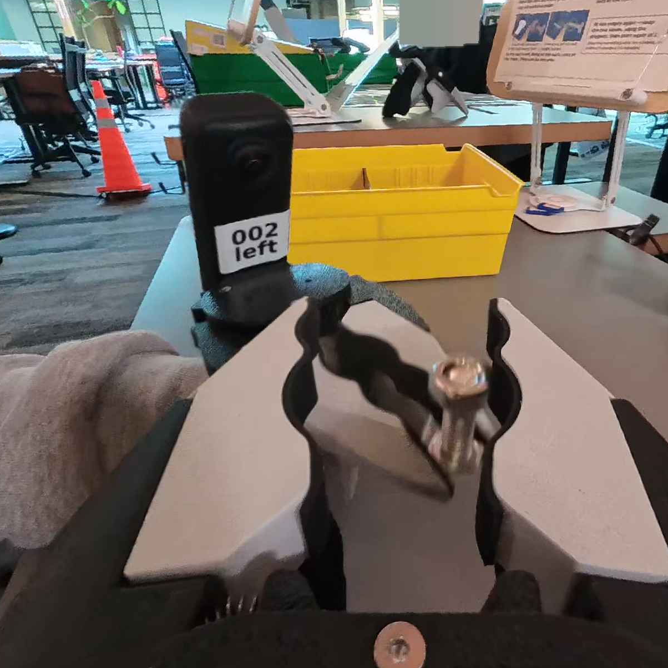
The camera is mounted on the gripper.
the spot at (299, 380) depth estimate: 0.10 meters
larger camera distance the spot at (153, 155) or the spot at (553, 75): The spot at (153, 155)
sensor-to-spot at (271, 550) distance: 0.07 meters
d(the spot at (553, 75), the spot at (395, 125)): 0.26 meters
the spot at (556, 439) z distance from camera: 0.08 meters
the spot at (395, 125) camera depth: 0.75 meters
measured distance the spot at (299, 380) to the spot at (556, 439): 0.06 meters
